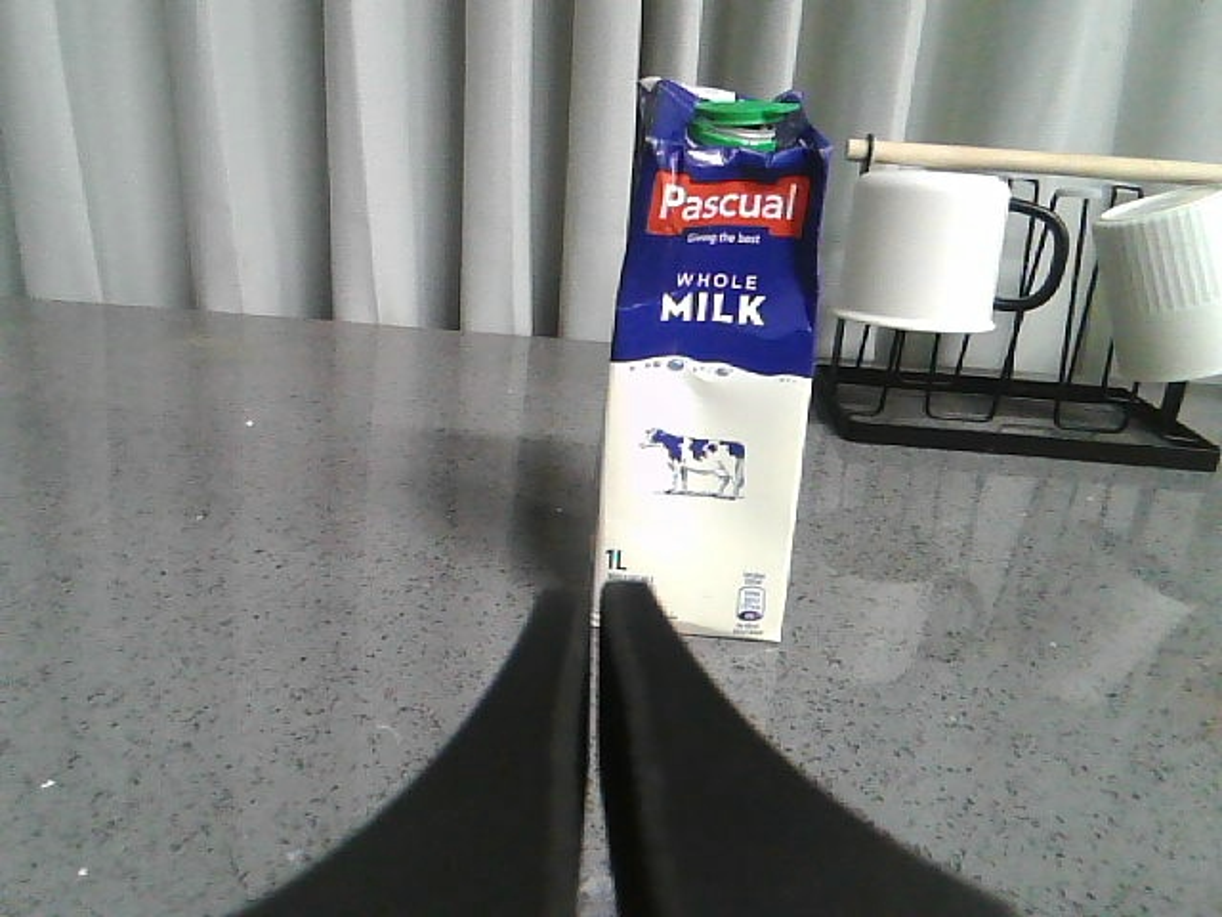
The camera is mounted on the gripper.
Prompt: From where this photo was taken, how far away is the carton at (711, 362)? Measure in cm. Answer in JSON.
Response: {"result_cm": 32.7}

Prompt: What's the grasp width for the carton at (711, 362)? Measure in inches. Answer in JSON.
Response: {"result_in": 2.7}

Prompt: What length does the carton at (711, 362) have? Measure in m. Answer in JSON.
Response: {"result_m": 0.192}

